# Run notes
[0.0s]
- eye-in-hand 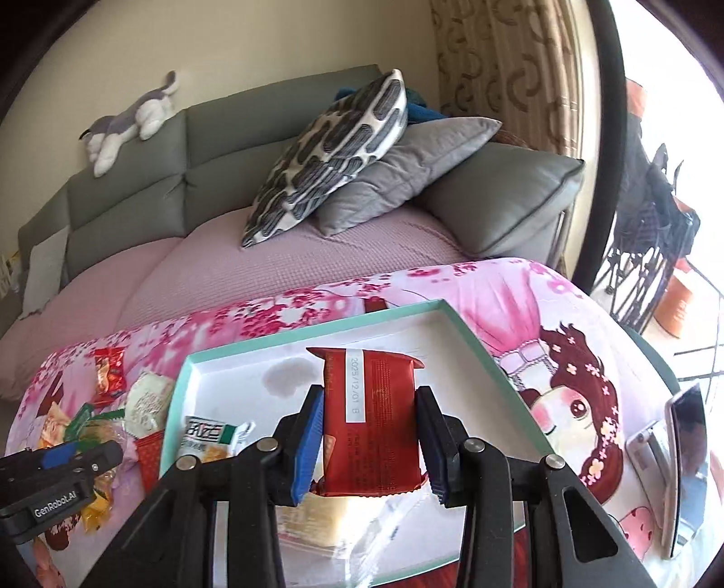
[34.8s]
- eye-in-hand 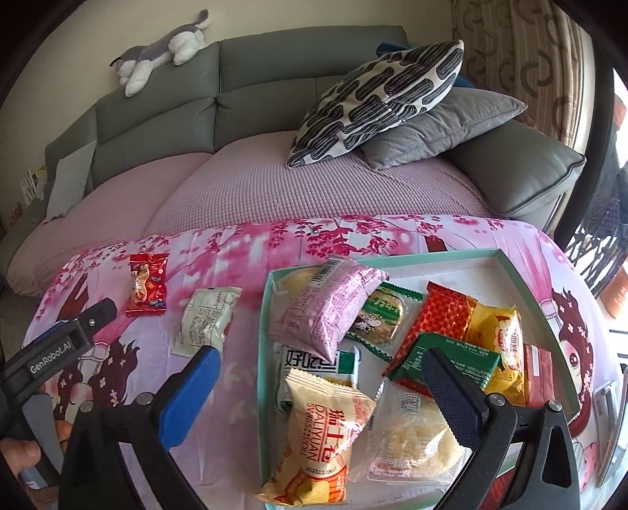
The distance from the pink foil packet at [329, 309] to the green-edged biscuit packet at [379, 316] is 56 millimetres.
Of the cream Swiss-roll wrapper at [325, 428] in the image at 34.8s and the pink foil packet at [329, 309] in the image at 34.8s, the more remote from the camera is the pink foil packet.
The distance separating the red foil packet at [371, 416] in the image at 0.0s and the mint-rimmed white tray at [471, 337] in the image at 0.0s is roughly 176 millimetres.
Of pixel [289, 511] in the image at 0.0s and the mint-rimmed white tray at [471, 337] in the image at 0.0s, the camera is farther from the mint-rimmed white tray at [471, 337] in the image at 0.0s.
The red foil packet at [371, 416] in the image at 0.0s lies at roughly 109 millimetres from the camera.
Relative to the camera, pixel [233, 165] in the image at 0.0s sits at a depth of 758 millimetres.
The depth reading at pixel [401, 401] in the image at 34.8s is 142 millimetres.
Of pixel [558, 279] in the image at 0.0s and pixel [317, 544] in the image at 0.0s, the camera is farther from pixel [558, 279] in the image at 0.0s.
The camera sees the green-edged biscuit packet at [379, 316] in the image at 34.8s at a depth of 206 millimetres.
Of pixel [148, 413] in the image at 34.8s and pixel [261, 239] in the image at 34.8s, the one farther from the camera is pixel [261, 239] in the image at 34.8s.
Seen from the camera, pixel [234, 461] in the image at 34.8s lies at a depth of 145 millimetres.
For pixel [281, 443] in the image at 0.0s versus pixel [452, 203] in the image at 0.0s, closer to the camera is pixel [281, 443] in the image at 0.0s.
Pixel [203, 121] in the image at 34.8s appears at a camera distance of 716 millimetres.
